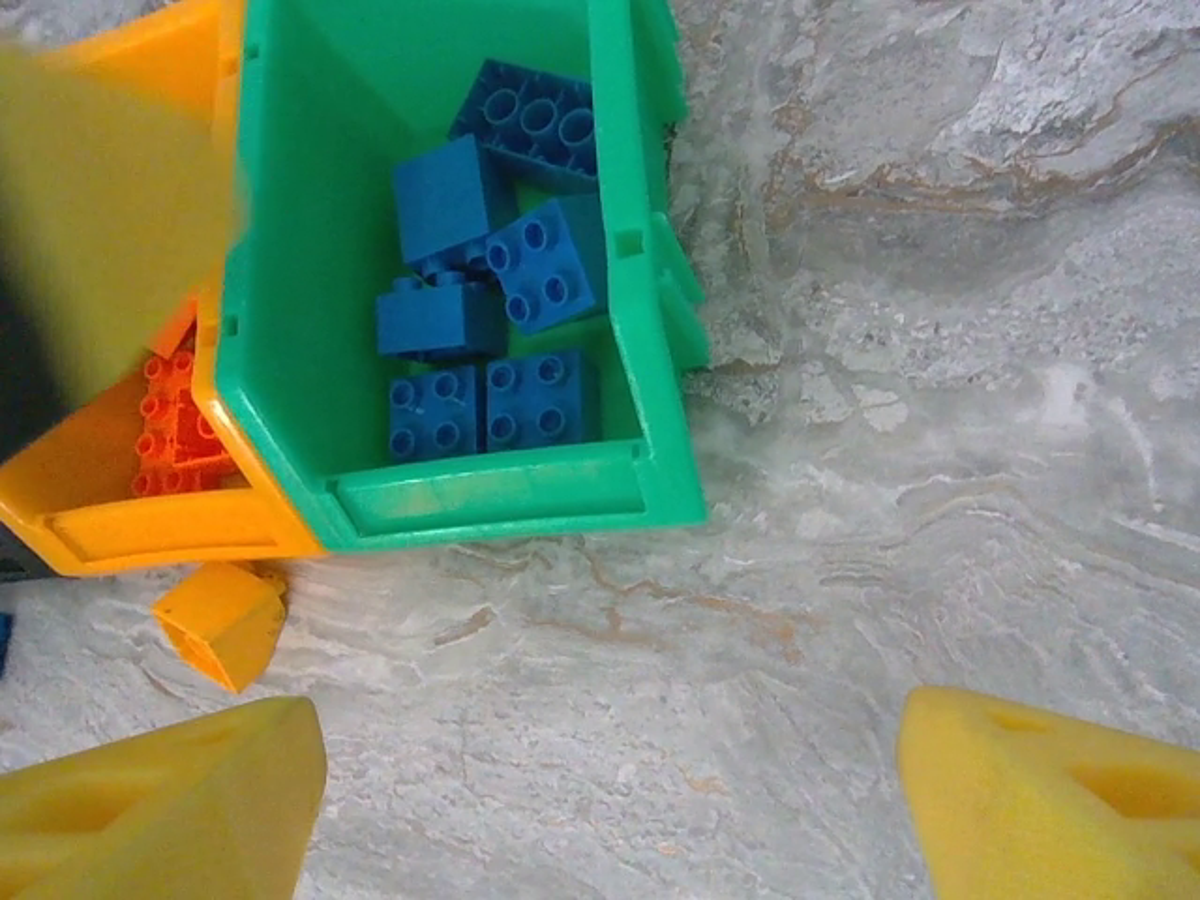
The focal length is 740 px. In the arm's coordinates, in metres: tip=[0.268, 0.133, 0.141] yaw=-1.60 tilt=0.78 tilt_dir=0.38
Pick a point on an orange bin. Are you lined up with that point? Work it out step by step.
Orange bin: pixel (68, 505)
Spot straight below the gripper: (771, 679)
Error right in the picture ≈ -0.238 m
Error up in the picture ≈ 0.061 m
Picture right, in the arm's axes = (cos(yaw), sin(yaw)) = (cos(-1.60), sin(-1.60)) = (-0.029, -1.000)
Picture up, in the arm's axes = (-sin(yaw), cos(yaw)) = (1.000, -0.029)
Move = error right × picture right + error up × picture up = -0.238 × (-0.029, -1.000) + 0.061 × (1.000, -0.029) = (0.068, 0.236) m
New position = tip + move = (0.268, 0.133) + (0.068, 0.236) = (0.336, 0.369) m
Length of the move = √(0.068² + 0.236²) = 0.246 m
Lined up (within 0.02 m)? 0.246 ≥ 0.02, so no
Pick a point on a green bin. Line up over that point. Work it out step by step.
Green bin: pixel (357, 85)
Spot straight below the gripper: (771, 679)
Error right in the picture ≈ -0.121 m
Error up in the picture ≈ 0.201 m
Picture right, in the arm's axes = (cos(yaw), sin(yaw)) = (cos(-1.60), sin(-1.60)) = (-0.029, -1.000)
Picture up, in the arm's axes = (-sin(yaw), cos(yaw)) = (1.000, -0.029)
Move = error right × picture right + error up × picture up = -0.121 × (-0.029, -1.000) + 0.201 × (1.000, -0.029) = (0.205, 0.115) m
New position = tip + move = (0.268, 0.133) + (0.205, 0.115) = (0.473, 0.248) m
Length of the move = √(0.205² + 0.115²) = 0.235 m
Lined up before the move (within 0.02 m)? 0.235 ≥ 0.02, so no
